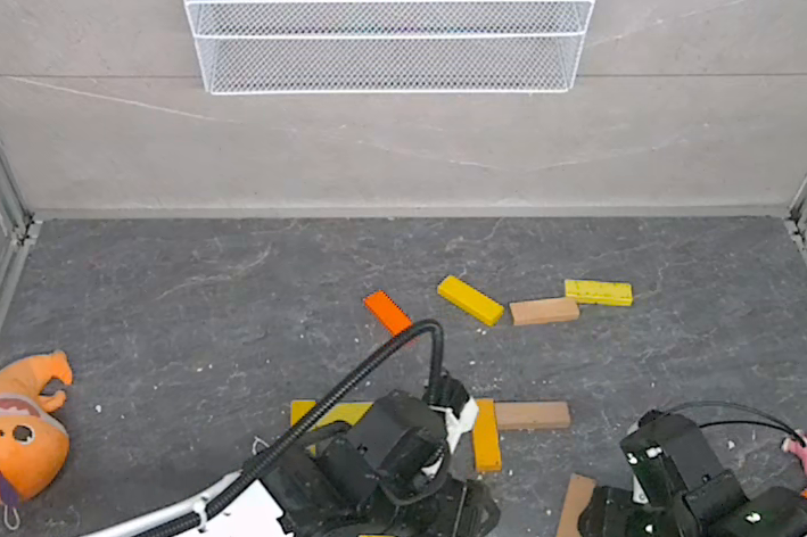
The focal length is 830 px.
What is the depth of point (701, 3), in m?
1.011
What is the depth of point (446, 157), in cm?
119.5
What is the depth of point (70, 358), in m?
1.061
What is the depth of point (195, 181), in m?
1.216
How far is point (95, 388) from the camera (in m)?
1.045
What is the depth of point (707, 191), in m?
1.246
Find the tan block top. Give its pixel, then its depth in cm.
(529, 312), 111.3 cm
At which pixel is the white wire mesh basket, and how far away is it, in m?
(475, 33), 0.952 m
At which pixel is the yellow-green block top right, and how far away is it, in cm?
(582, 290), 112.8 cm
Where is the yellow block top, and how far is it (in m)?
(471, 302), 1.120 m
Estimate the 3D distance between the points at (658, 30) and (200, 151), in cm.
62.9
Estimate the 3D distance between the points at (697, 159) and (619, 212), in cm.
13.2
